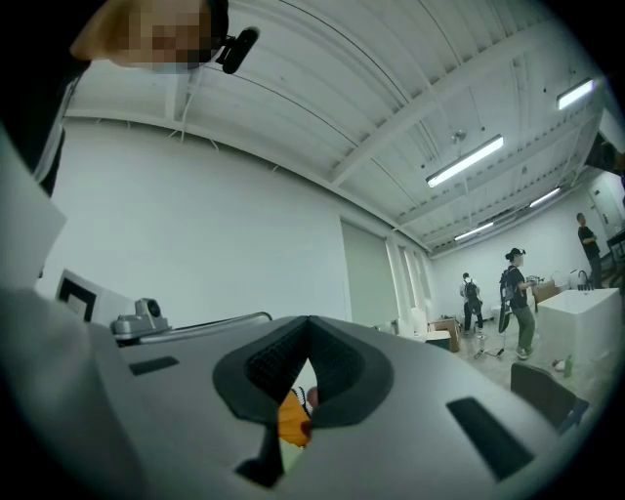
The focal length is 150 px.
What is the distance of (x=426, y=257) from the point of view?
3965mm

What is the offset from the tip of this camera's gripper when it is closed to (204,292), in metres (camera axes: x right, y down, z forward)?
(-0.682, 0.243, 0.695)

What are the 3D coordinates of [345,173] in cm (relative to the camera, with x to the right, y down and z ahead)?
(38.8, -86.1, 161.7)

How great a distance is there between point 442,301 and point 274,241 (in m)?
4.882

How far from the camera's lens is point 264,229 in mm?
1225

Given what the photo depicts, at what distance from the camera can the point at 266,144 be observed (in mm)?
1352

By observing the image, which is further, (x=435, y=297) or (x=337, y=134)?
(x=435, y=297)

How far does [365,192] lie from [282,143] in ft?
4.734

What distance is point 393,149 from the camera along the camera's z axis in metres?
1.478

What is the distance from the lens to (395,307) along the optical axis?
7.655 feet

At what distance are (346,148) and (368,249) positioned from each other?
5.159ft

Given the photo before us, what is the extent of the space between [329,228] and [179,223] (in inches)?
57.65

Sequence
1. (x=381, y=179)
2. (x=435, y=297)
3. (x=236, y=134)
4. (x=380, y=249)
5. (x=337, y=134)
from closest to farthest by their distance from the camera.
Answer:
(x=236, y=134) → (x=337, y=134) → (x=381, y=179) → (x=380, y=249) → (x=435, y=297)

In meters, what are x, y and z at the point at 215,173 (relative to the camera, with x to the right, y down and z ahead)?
(-0.874, -0.659, 1.115)

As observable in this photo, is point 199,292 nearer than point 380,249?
Yes

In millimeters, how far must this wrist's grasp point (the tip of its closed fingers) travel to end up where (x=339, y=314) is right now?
1424

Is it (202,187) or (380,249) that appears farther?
(380,249)

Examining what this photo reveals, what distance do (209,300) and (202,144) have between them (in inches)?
58.75

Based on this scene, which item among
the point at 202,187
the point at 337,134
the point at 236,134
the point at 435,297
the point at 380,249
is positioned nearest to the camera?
the point at 202,187

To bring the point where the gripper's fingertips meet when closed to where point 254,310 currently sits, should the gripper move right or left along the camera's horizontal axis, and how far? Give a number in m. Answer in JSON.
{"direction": "left", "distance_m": 0.397}

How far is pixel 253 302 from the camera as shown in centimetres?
96.5

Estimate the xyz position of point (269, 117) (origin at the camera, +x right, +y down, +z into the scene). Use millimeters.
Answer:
(-422, -1258, 1143)

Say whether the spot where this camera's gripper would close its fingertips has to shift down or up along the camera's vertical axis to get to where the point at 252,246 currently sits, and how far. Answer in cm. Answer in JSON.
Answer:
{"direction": "up", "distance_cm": 5.1}

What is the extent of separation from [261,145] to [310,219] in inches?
36.60

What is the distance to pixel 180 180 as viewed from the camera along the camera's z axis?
0.905 m

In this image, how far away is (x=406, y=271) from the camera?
304.5cm

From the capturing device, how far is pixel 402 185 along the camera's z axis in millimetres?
2004
